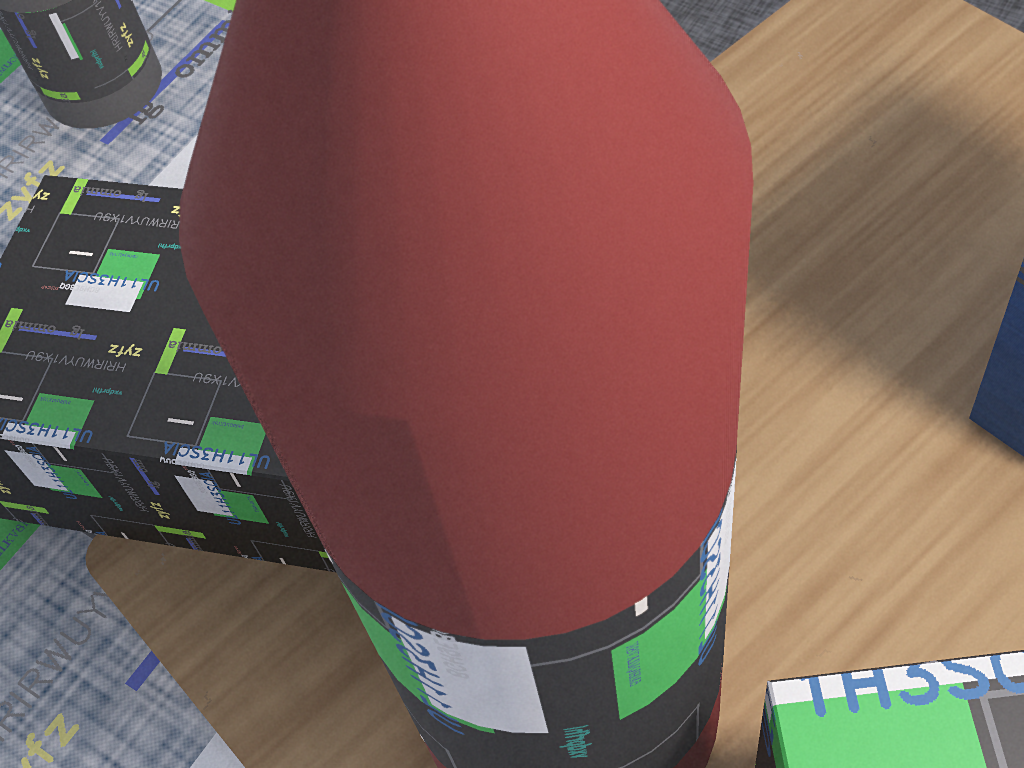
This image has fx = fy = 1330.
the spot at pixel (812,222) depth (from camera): 48.4 cm
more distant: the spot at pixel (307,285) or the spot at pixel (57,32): The spot at pixel (57,32)
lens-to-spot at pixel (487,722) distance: 28.6 cm
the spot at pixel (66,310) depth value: 41.8 cm
